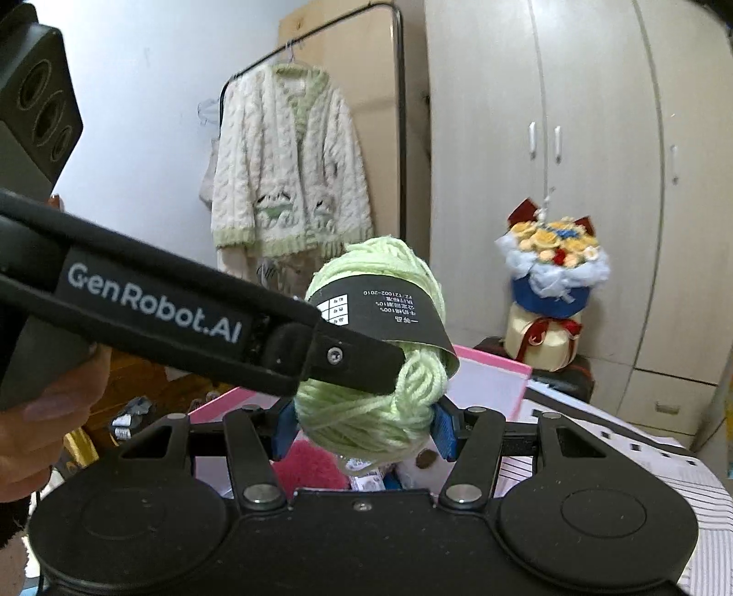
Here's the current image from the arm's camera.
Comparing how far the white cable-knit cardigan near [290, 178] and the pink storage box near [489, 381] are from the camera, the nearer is the pink storage box.
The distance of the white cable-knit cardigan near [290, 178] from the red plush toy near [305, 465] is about 91 centimetres.
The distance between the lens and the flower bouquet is 60 centimetres.
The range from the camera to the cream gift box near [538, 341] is 72 centimetres.
